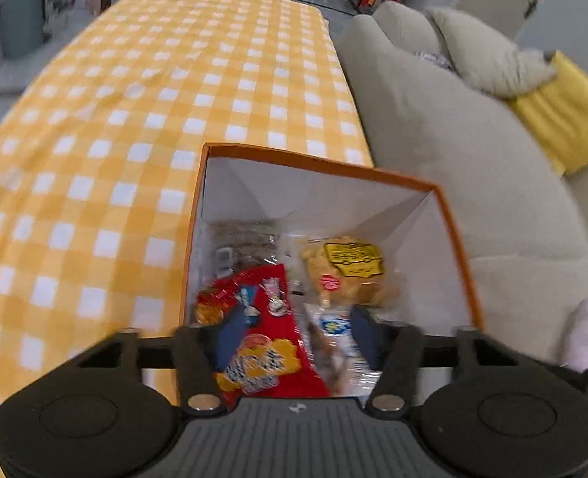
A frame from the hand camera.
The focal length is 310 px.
Distance from camera to the orange box at (x=330, y=165): does it exceed 100 mm? Return JSON. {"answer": true}
Find a red snack bag. Give the pixel, then the depth in millimetres. Return JSON. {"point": [269, 334], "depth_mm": 225}
Along the viewing direction, how far away is the yellow checked table at (x=149, y=95) in millimetres? Return JSON. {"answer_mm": 374}
Depth of the beige sofa at (x=464, y=133) from the viewer in millimetres? Return JSON. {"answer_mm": 585}
